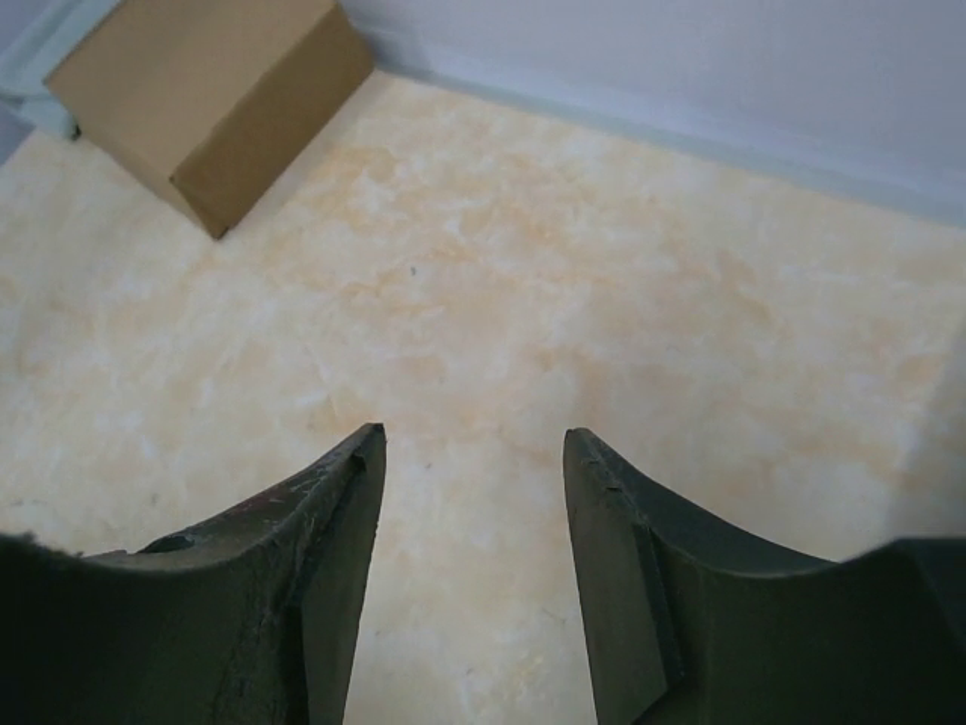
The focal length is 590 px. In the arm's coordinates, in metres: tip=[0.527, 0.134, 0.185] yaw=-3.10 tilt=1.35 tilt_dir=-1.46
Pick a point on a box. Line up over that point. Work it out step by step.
Box: at (203, 94)
Spot straight below the gripper: (573, 554)
Gap right in the image ~ -0.247 m
Gap up in the image ~ 0.337 m
Image right, in the arm's axes = (cos(yaw), sin(yaw)) = (cos(-3.10), sin(-3.10)) = (-0.999, -0.042)
Image up, in the arm's axes = (-sin(yaw), cos(yaw)) = (0.042, -0.999)
Move = gap right * image right + gap up * image up = -0.247 * (-0.999, -0.042) + 0.337 * (0.042, -0.999) = (0.261, -0.326) m
Target = tip + move = (0.527, 0.134) + (0.261, -0.326) = (0.788, -0.192) m
Length of the move = sqrt(0.261**2 + (-0.326)**2) = 0.418 m
Lined up before the move (within 0.02 m)? 0.418 >= 0.02, so no
